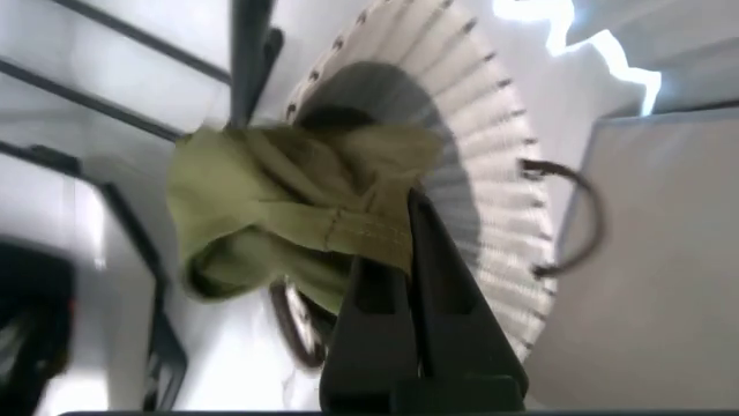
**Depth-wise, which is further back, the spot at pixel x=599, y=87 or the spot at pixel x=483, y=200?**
My answer is the spot at pixel x=599, y=87.

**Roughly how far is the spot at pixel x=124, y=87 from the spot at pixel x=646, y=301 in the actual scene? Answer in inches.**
Close to 45.8 inches.

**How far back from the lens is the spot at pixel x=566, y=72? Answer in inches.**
Its depth is about 39.3 inches.

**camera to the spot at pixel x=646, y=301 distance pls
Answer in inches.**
32.5 inches, roughly.

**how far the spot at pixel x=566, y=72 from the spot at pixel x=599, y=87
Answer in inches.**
Close to 5.1 inches.

